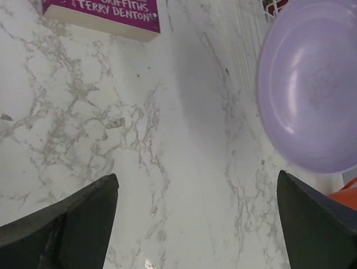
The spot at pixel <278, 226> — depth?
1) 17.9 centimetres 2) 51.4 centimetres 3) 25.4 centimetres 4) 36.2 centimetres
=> 2)
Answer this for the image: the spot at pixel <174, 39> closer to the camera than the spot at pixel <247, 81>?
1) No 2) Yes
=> 2)
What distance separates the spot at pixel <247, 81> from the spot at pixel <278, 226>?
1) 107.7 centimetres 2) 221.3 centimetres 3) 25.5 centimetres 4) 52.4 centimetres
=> 3)
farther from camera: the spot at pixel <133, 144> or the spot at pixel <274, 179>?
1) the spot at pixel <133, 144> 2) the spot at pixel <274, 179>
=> 2)
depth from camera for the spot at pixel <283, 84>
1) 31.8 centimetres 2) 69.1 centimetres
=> 1)
